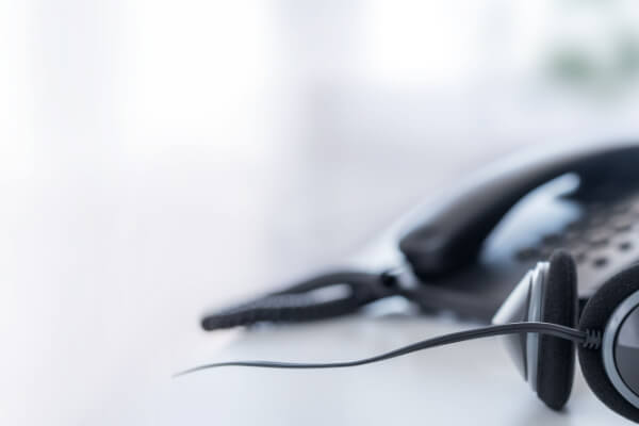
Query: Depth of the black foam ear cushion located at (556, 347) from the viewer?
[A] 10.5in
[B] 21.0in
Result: B
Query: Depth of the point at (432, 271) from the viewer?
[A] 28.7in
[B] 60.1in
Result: A
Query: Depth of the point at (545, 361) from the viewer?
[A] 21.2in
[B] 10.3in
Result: A
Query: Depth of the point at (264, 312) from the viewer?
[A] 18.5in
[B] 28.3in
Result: B
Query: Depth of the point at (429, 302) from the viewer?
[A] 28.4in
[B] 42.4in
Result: A
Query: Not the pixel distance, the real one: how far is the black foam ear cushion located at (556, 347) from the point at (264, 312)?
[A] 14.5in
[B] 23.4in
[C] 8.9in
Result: C
